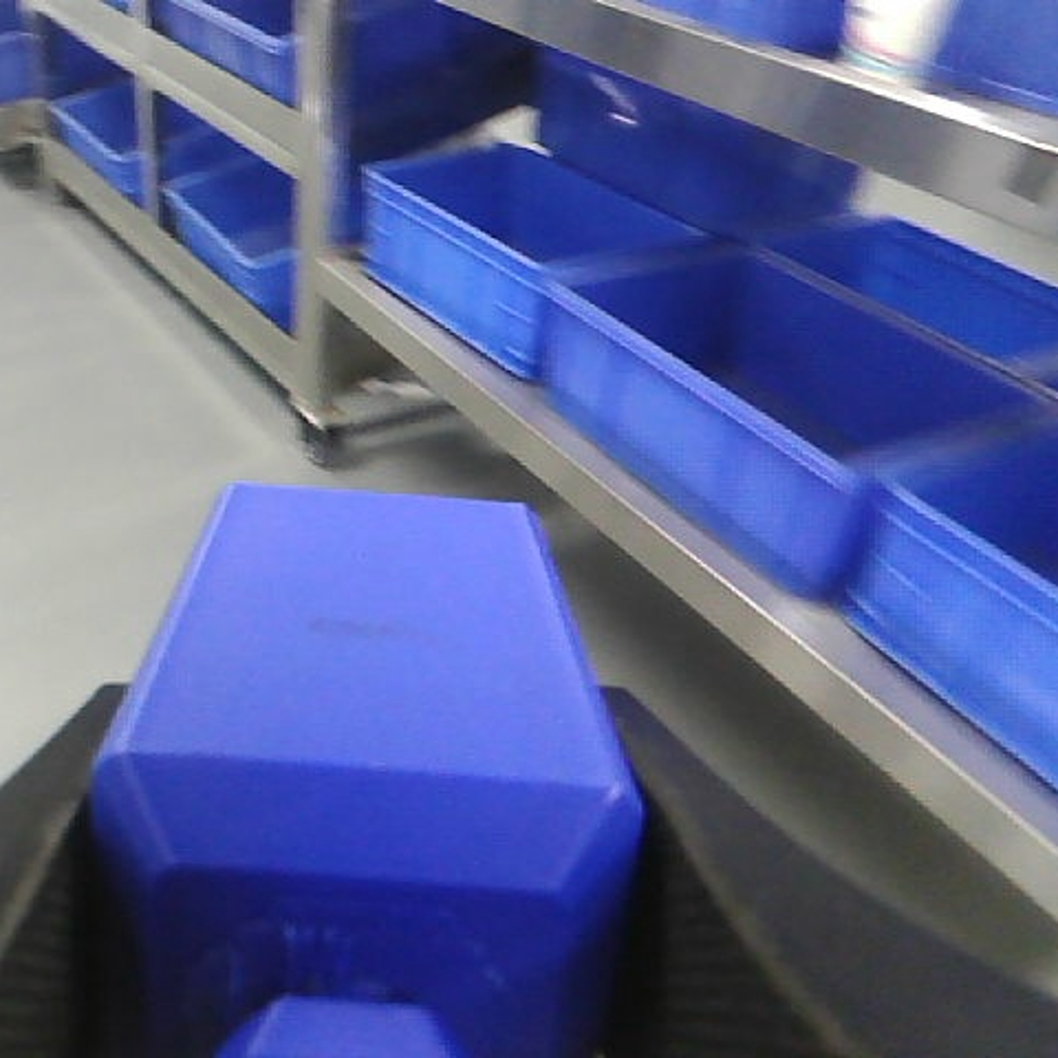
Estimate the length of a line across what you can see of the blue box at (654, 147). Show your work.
Physical span ≈ 47.3 cm
Endpoints: (539, 102), (824, 215)
Span in the image = √((824 - 539)² + (215 - 102)²) = 307 px
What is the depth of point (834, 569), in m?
1.074
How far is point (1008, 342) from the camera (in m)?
1.398
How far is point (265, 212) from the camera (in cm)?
238.0
